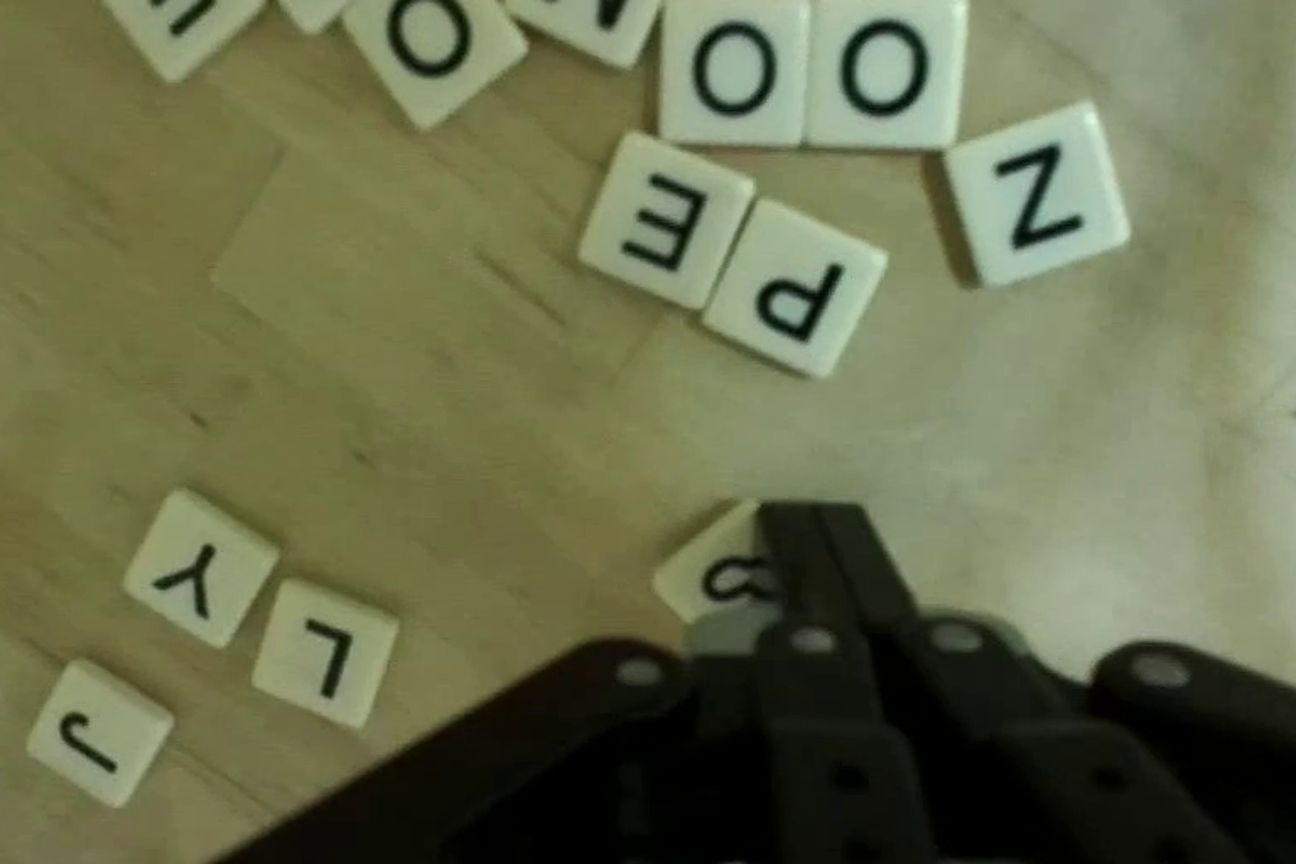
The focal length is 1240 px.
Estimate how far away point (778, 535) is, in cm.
15.8
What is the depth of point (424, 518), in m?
0.18
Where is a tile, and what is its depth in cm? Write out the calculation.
Position in the image: (1033, 176)
Opposite edges: (962, 221), (1112, 171)
Apparent span = √((1112 - 962)² + (221 - 171)²) = 158 px
Real span ≈ 1.9 cm
Depth = focal length × real span / apparent span = 1240 × 1.9 / 158 = 14.9 cm
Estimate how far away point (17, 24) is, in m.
0.17
